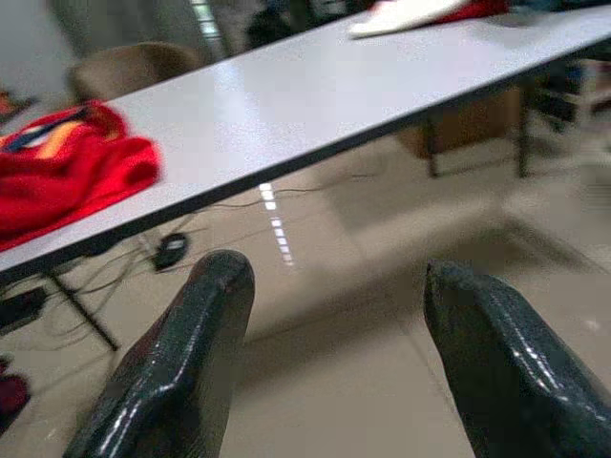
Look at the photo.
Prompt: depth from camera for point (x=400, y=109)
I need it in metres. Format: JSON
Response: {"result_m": 0.463}

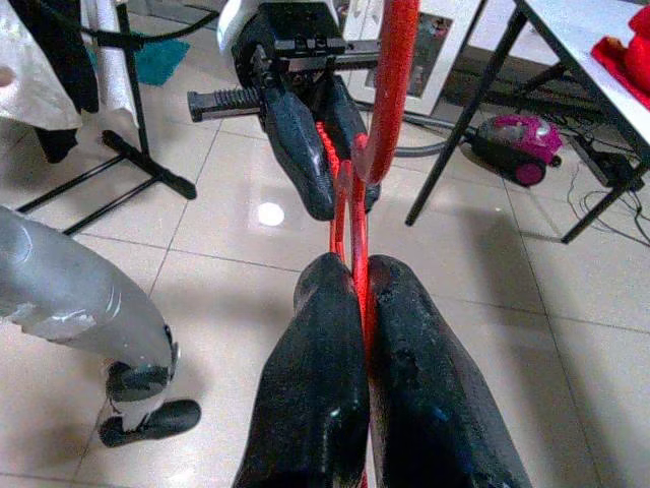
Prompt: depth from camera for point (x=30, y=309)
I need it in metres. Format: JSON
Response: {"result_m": 0.365}

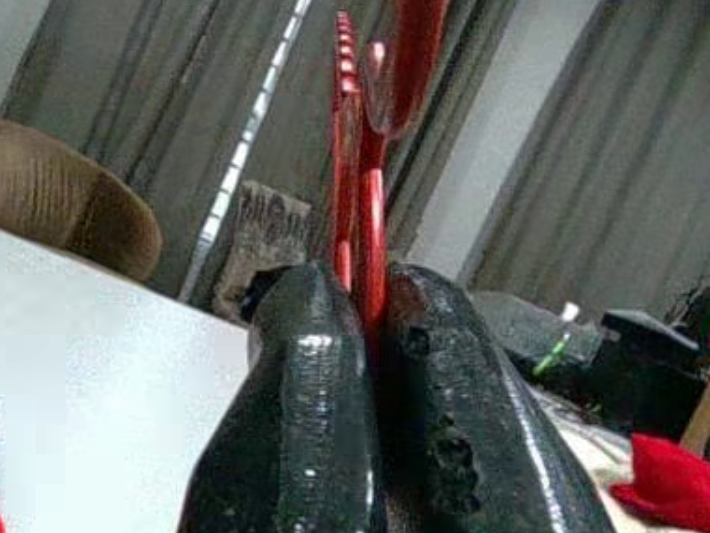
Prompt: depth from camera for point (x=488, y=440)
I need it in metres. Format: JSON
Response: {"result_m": 0.065}

